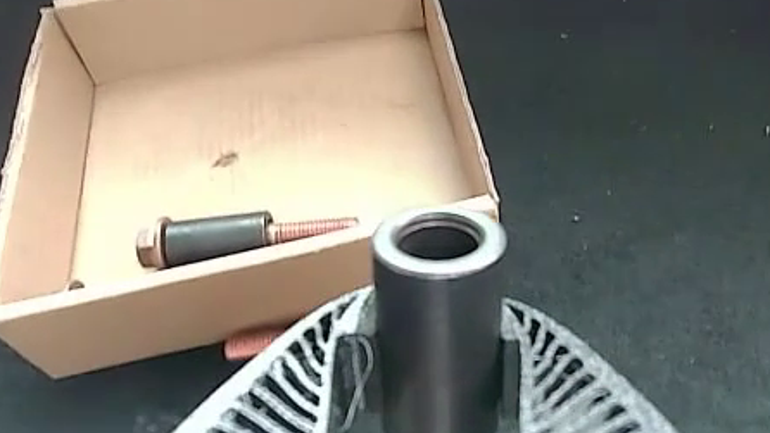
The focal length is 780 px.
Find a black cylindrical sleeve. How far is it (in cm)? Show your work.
Location: (439, 301)
Endpoints: (377, 336), (499, 336)
Apparent span = 499 - 377 = 122 px
Actual span ≈ 1.8 cm
Depth = focal length · actual span / apparent span = 780 · 1.8 / 122 = 11.5 cm
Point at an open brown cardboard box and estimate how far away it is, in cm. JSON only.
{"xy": [16, 150], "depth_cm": 27.0}
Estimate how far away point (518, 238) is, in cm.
28.9
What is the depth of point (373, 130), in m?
0.319
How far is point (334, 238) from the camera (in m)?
0.240
